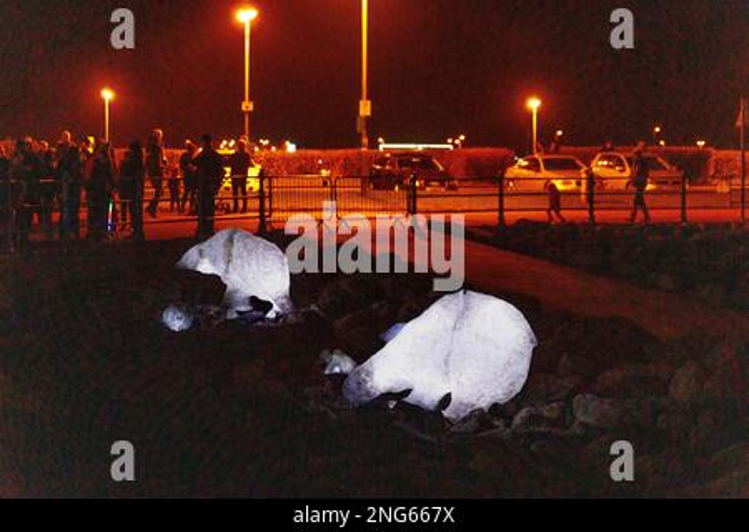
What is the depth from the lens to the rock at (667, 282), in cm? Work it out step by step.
Edges: (654, 281), (675, 281)
Physical size across the line of sight ≈ 29.6 cm
Size in pixels = 675 − 654 = 21 px
Focal length ≈ 1400 px
Distance = focal length × physical size / size in pixels = 1400 × 29.6 / 21 = 1973.3 cm
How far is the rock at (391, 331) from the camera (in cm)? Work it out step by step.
Edges: (382, 341), (404, 322)
Physical size across the line of sight ≈ 31.7 cm
Size in pixels = √((404 − 382)² + (341 − 322)²) = 29 px
Distance = focal length × physical size / size in pixels = 1400 × 31.7 / 29 = 1530.3 cm
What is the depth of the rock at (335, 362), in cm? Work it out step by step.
Edges: (322, 361), (355, 361)
Physical size across the line of sight ≈ 34.9 cm
Size in pixels = 355 − 322 = 33 px
Distance = focal length × physical size / size in pixels = 1400 × 34.9 / 33 = 1480.6 cm
